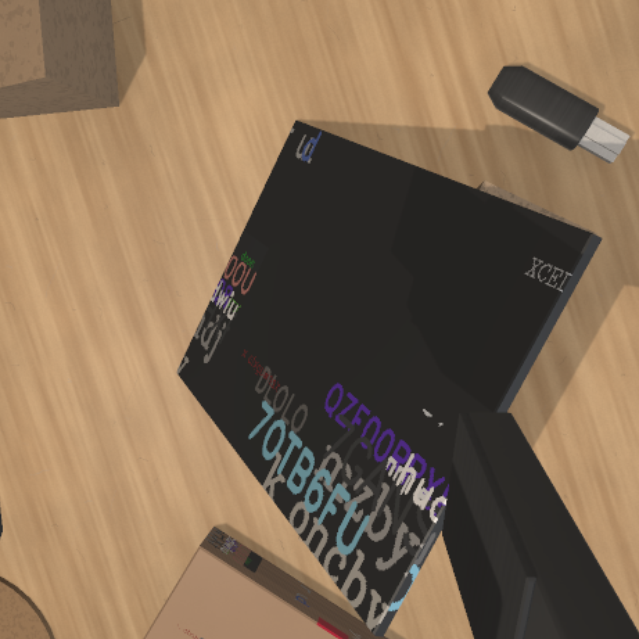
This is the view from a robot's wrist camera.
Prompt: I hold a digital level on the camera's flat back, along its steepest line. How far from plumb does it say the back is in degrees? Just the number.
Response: 81

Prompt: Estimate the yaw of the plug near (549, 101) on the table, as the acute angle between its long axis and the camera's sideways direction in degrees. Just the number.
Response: 31

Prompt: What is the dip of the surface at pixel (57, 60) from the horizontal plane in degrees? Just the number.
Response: 90

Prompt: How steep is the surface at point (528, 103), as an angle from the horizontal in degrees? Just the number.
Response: 2

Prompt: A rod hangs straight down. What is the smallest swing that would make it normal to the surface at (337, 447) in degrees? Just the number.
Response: 55

